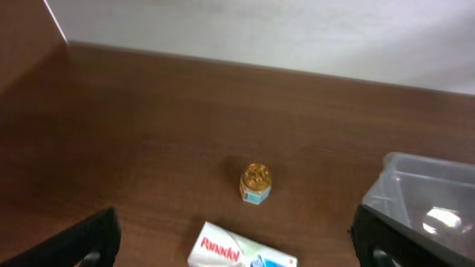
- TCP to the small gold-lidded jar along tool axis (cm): 20.0
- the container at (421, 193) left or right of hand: right
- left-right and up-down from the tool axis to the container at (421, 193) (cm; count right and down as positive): 26.1, 15.3
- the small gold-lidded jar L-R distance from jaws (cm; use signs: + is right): 2.5
